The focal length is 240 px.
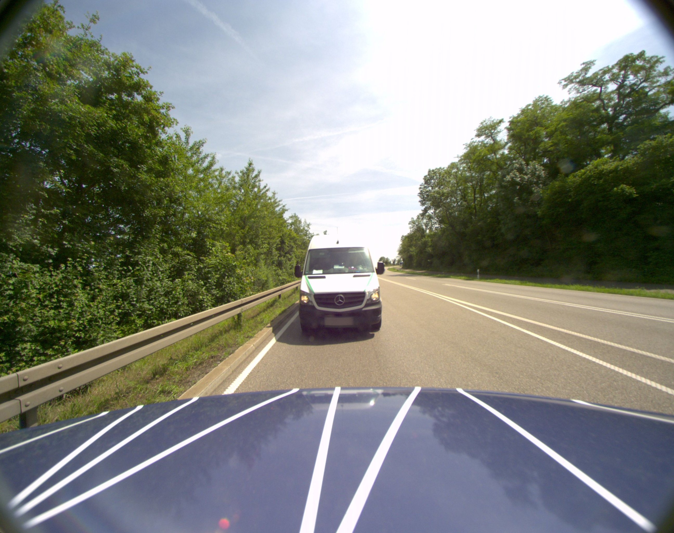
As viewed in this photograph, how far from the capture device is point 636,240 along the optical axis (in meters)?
16.1

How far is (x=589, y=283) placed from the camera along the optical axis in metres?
17.2

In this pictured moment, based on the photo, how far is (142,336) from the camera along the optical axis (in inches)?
228

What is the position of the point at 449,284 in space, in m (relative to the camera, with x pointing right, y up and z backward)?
(9.06, -1.23, -19.19)

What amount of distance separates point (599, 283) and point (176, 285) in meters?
24.9

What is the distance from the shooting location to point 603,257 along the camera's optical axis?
1804 centimetres

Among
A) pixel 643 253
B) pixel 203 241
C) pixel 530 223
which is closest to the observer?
pixel 203 241

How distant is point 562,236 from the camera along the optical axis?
2121 centimetres

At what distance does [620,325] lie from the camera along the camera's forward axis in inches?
235

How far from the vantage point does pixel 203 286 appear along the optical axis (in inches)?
322

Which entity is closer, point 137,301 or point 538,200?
point 137,301

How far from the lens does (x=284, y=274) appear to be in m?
19.1

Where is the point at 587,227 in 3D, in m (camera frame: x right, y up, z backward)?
(19.70, 3.25, -18.70)

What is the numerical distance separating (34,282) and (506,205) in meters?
34.1

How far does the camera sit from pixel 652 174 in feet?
50.6

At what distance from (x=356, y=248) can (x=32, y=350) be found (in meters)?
6.27

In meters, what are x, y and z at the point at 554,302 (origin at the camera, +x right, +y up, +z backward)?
(8.60, -1.33, -9.41)

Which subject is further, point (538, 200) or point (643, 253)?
point (538, 200)

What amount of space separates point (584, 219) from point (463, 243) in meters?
21.7

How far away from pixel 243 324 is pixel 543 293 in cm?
1413

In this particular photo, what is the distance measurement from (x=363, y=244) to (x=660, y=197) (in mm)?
21365

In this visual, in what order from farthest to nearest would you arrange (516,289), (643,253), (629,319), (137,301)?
(643,253)
(516,289)
(629,319)
(137,301)

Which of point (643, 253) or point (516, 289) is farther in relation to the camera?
point (643, 253)
